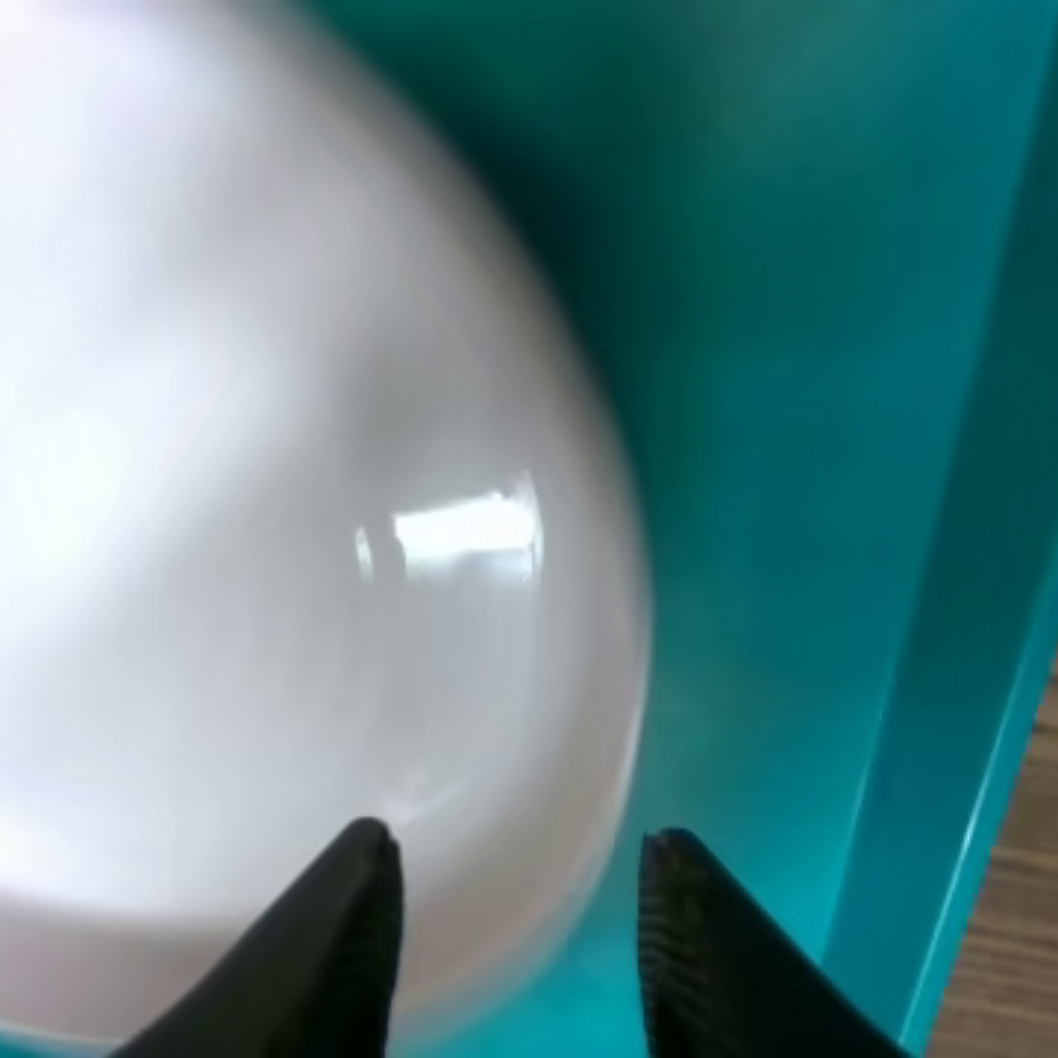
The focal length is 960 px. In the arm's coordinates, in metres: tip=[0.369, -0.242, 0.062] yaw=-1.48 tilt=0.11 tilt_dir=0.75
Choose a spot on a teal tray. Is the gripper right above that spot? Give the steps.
Teal tray: at (850, 195)
Where the gripper would land: (543, 647)
Offset right in the image ≈ 0.040 m
Offset up in the image ≈ 0.063 m
Image right, in the arm's axes = (cos(yaw), sin(yaw)) = (cos(-1.48), sin(-1.48)) = (0.091, -0.996)
Image up, in the arm's axes = (-sin(yaw), cos(yaw)) = (0.996, 0.091)
Move = offset right * image right + offset up * image up = 0.040 * (0.091, -0.996) + 0.063 * (0.996, 0.091) = (0.066, -0.034) m
Goal = tip + move = (0.369, -0.242) + (0.066, -0.034) = (0.435, -0.276) m
Length of the move = sqrt(0.066^2 + (-0.034)^2) = 0.074 m
Lined up (within 0.02 m)? 0.074 >= 0.02, so no
